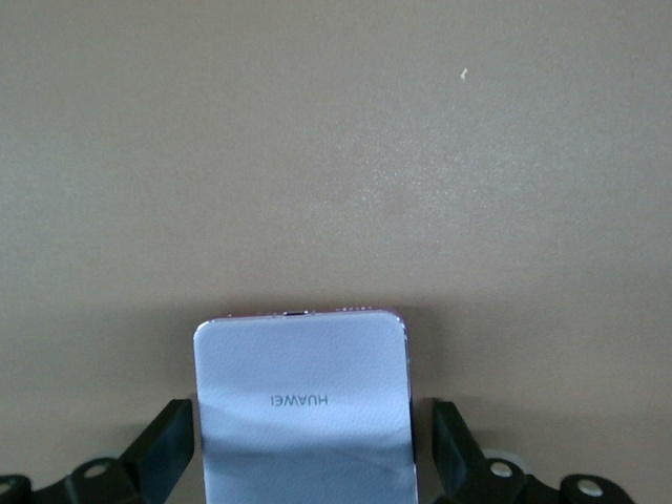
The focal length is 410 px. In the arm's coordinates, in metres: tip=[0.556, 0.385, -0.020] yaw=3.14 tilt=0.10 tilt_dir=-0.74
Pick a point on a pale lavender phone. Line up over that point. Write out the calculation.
Pale lavender phone: at (305, 390)
Spot straight below the gripper: (313, 410)
Error right in the picture ≈ 0.002 m
Error up in the picture ≈ 0.018 m
Picture right, in the arm's axes = (cos(yaw), sin(yaw)) = (cos(3.14), sin(3.14)) = (-1.000, 0.002)
Picture up, in the arm's axes = (-sin(yaw), cos(yaw)) = (-0.002, -1.000)
Move = error right × picture right + error up × picture up = 0.002 × (-1.000, 0.002) + 0.018 × (-0.002, -1.000) = (-0.002, -0.018) m
Goal = tip + move = (0.556, 0.385) + (-0.002, -0.018) = (0.554, 0.367) m
Distance to move = √((-0.002)² + (-0.018)²) = 0.018 m
Lined up before moving (within 0.02 m)? 0.018 < 0.02, so yes
